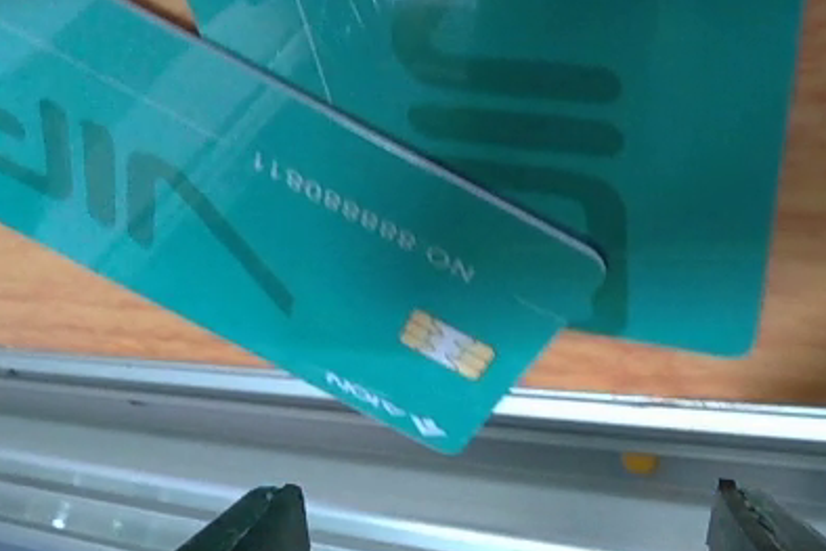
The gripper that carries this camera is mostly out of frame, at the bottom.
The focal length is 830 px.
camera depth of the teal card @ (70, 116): 0.095 m.
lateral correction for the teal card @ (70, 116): Left.
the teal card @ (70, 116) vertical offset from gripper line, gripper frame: 0.043 m up.
